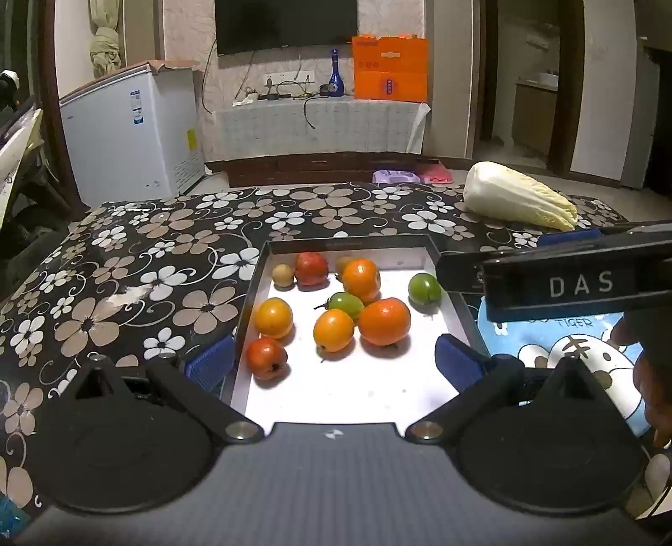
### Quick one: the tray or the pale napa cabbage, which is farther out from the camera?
the pale napa cabbage

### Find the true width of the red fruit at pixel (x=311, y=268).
3.2 cm

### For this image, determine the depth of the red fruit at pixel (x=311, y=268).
30.3 cm

